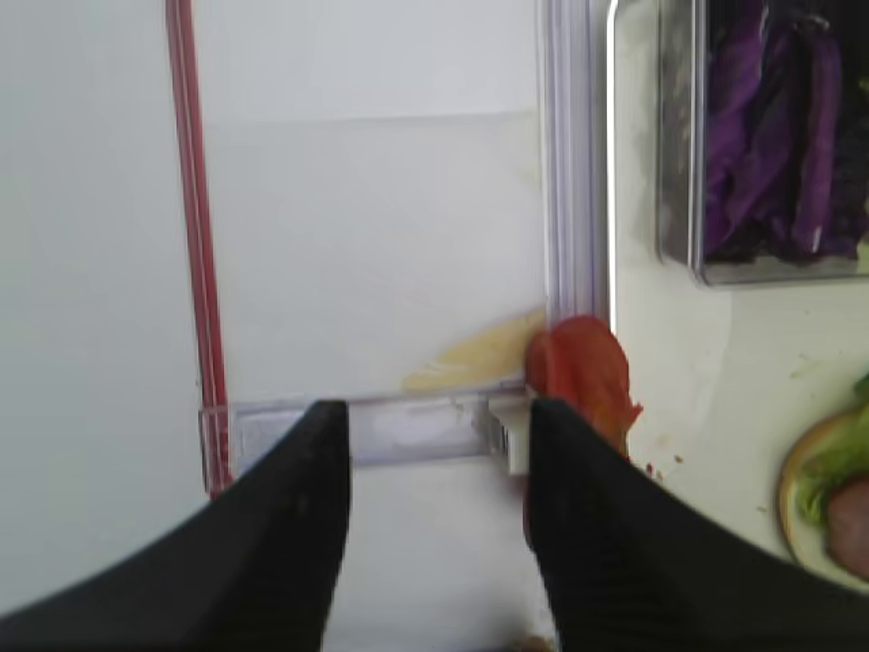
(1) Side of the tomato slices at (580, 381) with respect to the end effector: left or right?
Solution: right
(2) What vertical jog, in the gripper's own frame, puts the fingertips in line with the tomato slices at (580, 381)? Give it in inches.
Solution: down by 2.7 inches
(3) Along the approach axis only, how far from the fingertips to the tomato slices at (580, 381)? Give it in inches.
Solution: roughly 5.9 inches
